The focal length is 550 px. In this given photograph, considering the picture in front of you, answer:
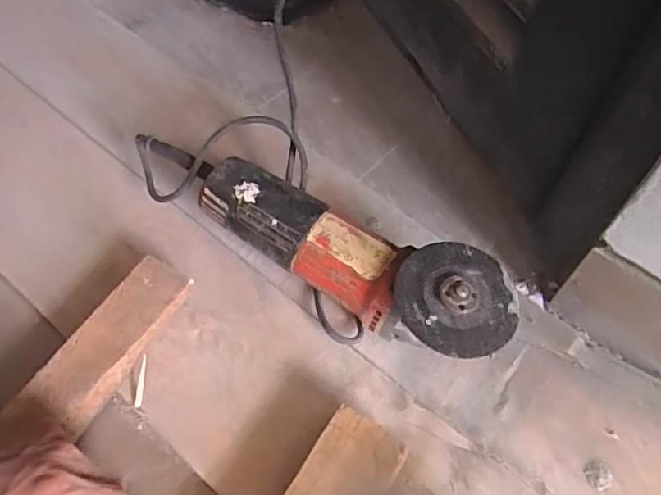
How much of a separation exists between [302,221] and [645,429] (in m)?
0.31

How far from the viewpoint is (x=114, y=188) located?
0.55 metres

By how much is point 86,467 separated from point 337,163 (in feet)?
1.21

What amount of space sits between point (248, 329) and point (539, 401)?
245 millimetres

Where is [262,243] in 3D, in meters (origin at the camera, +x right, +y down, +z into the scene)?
(-0.055, -0.003, 0.449)

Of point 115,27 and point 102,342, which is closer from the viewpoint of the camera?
point 102,342

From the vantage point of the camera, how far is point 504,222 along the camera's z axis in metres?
0.54

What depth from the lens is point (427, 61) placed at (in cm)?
62.8

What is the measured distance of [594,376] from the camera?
1.496 feet

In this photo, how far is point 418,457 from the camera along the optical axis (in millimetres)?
413

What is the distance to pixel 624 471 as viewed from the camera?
0.41 meters

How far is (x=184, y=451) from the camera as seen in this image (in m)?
0.41

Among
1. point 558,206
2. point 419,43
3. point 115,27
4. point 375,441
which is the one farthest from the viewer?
point 115,27

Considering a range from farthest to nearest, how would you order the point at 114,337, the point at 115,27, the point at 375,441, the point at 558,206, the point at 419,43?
the point at 115,27 > the point at 419,43 > the point at 558,206 > the point at 114,337 > the point at 375,441

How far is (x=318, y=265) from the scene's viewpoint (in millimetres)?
437

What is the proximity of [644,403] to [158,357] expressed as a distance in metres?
0.39

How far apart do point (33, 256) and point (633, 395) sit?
1.743 ft

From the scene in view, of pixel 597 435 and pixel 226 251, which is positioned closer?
pixel 597 435

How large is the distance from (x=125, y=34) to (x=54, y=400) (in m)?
0.48

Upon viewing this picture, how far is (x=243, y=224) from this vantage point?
45.0 cm

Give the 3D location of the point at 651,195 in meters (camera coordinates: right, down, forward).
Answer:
(0.209, -0.034, 0.360)

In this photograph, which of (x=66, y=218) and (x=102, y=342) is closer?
(x=102, y=342)

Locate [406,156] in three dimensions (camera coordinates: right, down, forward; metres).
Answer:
(0.081, -0.097, 0.596)
